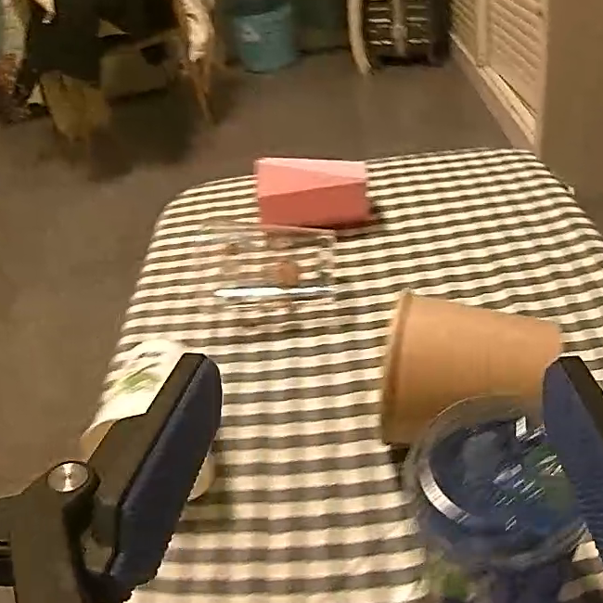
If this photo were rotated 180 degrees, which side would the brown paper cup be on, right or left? left
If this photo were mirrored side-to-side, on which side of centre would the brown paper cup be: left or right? left
